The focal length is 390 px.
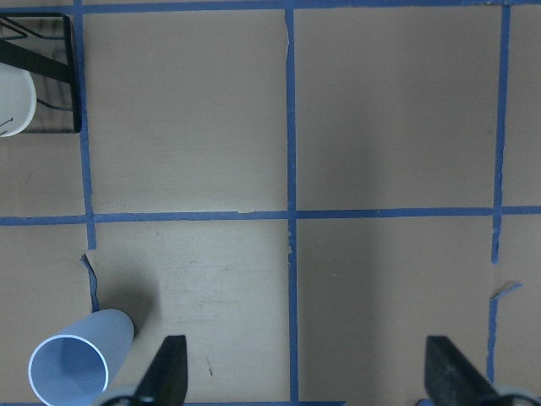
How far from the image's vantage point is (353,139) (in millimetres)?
454

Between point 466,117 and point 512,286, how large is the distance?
8.23 inches

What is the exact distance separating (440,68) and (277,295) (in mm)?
323

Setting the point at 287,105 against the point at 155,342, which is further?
the point at 155,342

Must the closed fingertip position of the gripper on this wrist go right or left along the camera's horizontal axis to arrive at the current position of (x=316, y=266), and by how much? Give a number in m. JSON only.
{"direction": "right", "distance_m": 0.040}

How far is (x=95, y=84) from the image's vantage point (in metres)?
0.452

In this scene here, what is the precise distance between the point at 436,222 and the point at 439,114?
12.5 centimetres

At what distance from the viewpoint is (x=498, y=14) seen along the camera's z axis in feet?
1.435

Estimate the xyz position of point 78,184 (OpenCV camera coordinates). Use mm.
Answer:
(-230, -23, 464)

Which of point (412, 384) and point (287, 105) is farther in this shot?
point (412, 384)

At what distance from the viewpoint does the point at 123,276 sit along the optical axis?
475 mm

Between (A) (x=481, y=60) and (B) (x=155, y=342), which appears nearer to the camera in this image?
(A) (x=481, y=60)

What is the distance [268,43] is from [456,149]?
0.247 m

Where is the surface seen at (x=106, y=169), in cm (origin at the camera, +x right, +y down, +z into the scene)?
(-19.6, -4.1, 46.2)

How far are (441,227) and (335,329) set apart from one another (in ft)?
0.576

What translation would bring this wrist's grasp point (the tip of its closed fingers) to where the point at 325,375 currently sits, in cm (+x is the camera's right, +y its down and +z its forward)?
(5.3, 15.3, 32.3)

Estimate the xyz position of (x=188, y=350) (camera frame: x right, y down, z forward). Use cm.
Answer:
(-10.4, 18.0, 48.3)

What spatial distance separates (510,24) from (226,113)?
336 millimetres

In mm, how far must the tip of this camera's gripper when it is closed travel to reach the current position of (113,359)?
309

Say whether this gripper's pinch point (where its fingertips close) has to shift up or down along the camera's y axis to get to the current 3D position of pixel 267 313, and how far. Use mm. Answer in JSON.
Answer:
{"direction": "down", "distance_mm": 75}

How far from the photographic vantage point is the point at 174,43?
44.6 centimetres

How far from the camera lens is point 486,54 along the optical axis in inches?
17.40

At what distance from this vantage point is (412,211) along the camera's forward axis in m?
0.461

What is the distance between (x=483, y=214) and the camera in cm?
45.9

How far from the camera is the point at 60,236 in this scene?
1.544 feet
